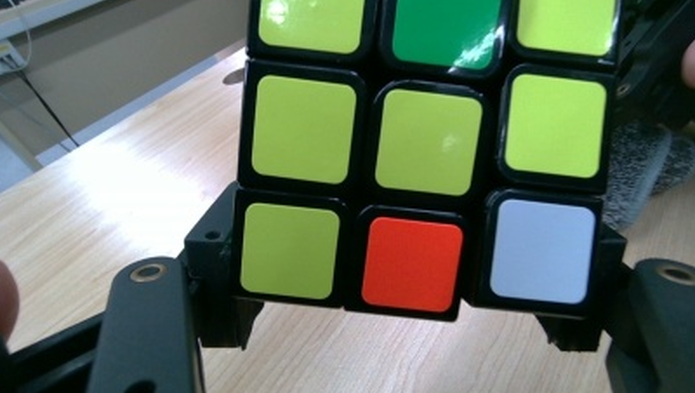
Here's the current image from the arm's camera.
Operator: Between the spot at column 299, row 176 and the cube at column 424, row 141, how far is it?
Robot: 2.3 cm
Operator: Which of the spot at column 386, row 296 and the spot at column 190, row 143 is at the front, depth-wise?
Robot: the spot at column 386, row 296
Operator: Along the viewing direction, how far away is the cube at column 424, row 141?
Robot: 6.7 cm
